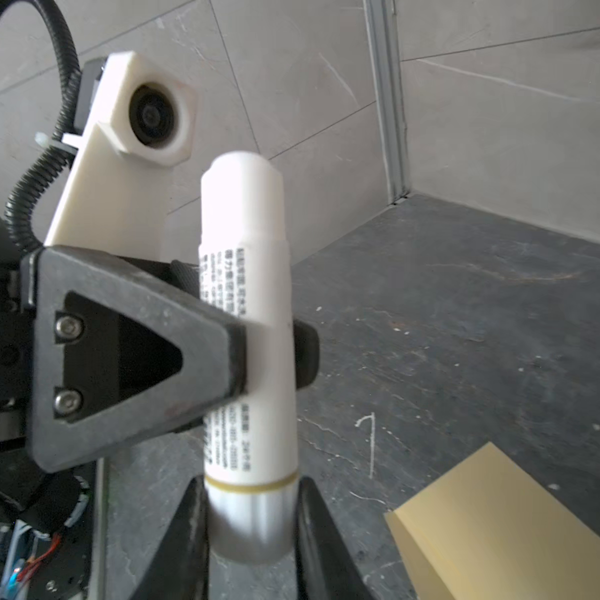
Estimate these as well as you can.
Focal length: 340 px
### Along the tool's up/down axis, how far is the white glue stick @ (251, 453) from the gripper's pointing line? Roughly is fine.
0.02 m up.

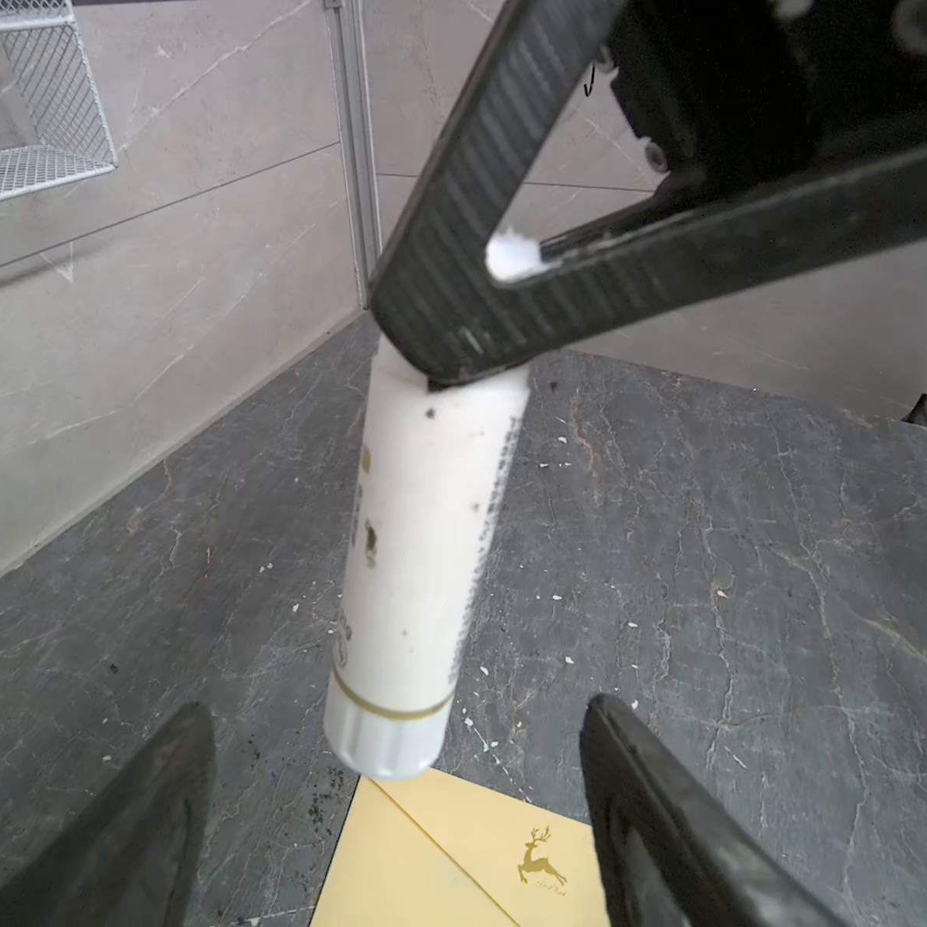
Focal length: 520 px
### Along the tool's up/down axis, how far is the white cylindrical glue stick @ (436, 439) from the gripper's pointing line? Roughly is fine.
0.05 m up.

